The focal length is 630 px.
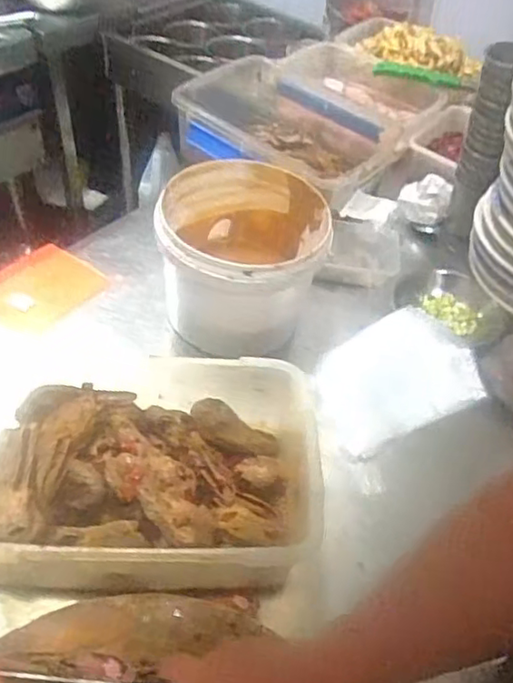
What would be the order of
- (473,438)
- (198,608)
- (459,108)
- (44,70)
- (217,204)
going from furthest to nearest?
(44,70), (459,108), (217,204), (473,438), (198,608)

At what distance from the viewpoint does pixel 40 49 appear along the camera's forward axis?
1484 millimetres

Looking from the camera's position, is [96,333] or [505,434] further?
[96,333]

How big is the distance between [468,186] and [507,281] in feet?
0.765

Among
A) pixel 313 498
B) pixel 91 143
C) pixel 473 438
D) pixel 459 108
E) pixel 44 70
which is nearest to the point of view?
pixel 313 498

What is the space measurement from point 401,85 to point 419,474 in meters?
0.832

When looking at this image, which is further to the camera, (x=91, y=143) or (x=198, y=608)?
(x=91, y=143)

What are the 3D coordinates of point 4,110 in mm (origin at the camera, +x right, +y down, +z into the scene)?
(-602, -542, 1525)

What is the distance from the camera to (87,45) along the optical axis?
1540mm

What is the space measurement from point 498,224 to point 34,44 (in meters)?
1.141

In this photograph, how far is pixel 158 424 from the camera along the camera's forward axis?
2.320 feet

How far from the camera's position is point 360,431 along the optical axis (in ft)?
2.577

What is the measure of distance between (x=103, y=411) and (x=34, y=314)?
0.275 meters

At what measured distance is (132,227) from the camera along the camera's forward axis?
99.3 cm

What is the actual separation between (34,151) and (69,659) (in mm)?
1491

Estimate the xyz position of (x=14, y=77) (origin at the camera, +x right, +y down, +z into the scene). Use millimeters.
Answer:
(-553, -595, 1471)

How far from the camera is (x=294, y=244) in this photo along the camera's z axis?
94.1 centimetres

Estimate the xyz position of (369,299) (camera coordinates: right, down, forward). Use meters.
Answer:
(0.176, -0.060, 0.984)

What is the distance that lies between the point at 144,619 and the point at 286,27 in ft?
6.031

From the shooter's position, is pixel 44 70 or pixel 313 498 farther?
pixel 44 70

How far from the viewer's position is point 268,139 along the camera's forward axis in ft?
3.841

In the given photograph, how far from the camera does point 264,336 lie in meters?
0.825

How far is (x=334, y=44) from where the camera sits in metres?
1.308
